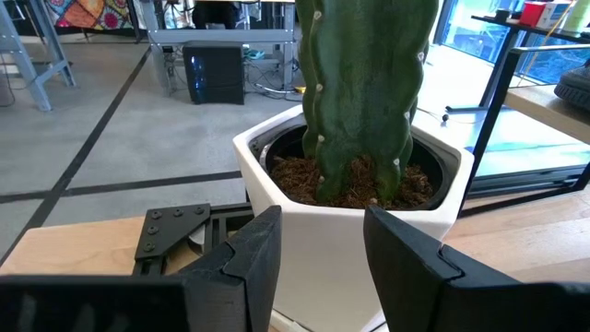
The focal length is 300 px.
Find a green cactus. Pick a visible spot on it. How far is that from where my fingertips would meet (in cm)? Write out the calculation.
Where the fingertips would meet: at (325, 221), depth ≈ 11.0 cm
Green cactus: at (365, 35), depth ≈ 13.0 cm
Ahead = object depth − fingertip depth = 13.0 − 11.0 = 2.0 cm
Right of the fingertips ≈ 2.0 cm
Down from the fingertips ≈ -7.7 cm
Total distance = √(ahead² + right² + down²) = √(2.0² + 2.0² + (-7.7)²) = 8.2 cm
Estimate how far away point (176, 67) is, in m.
2.976
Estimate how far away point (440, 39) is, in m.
3.810
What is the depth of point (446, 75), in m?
3.254
